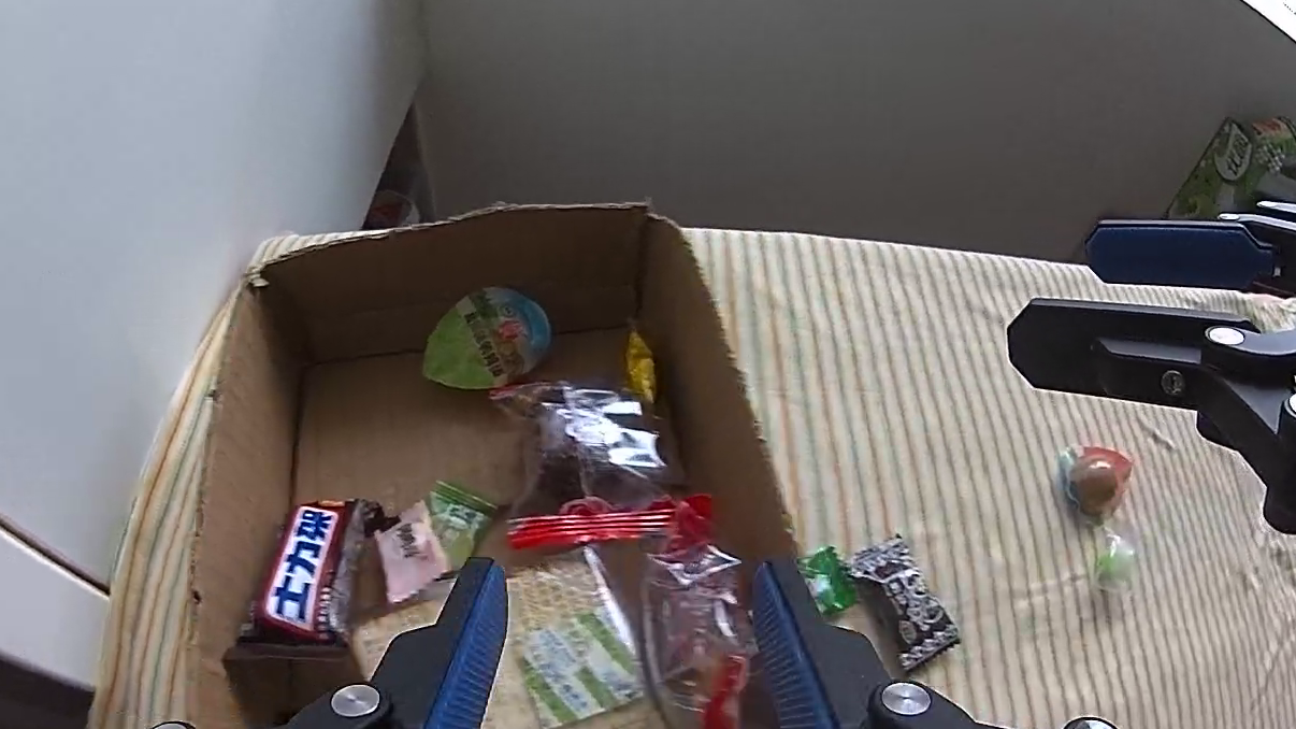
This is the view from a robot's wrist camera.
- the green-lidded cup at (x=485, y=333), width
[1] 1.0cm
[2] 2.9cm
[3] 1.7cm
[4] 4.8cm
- 4
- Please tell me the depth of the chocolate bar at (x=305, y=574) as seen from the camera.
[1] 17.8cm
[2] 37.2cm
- 1
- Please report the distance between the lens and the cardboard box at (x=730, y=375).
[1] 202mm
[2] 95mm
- 1
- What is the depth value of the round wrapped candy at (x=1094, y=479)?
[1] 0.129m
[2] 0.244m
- 2
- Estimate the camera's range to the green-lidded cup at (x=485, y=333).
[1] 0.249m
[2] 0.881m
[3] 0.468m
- 1
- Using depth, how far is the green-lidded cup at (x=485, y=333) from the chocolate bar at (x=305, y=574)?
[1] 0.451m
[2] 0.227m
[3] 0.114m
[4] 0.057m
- 3
